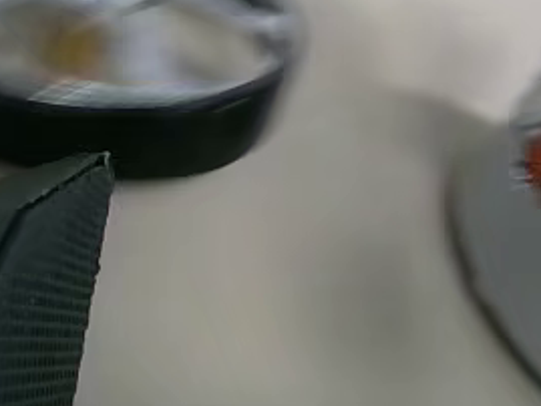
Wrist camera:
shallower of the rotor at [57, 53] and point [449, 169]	The rotor at [57, 53]
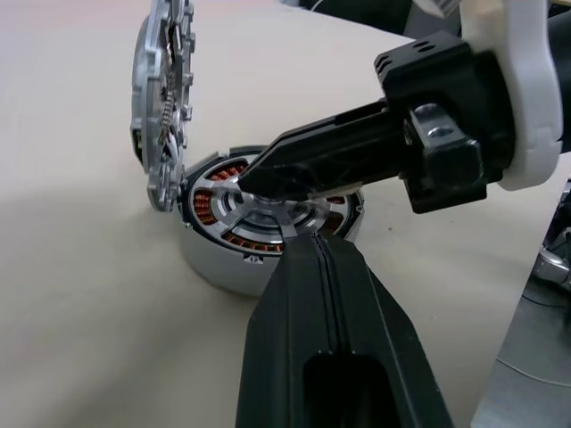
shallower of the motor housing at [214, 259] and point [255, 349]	Point [255, 349]
